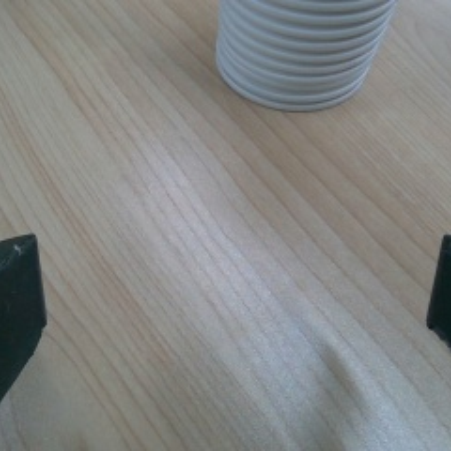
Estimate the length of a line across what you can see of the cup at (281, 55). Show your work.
True size ≈ 6.8 cm
Edges: (217, 55), (374, 55)
Size in pixels = 374 - 217 = 157 px
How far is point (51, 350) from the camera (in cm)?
13.0
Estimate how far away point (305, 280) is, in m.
0.142
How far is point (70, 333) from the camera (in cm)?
13.3
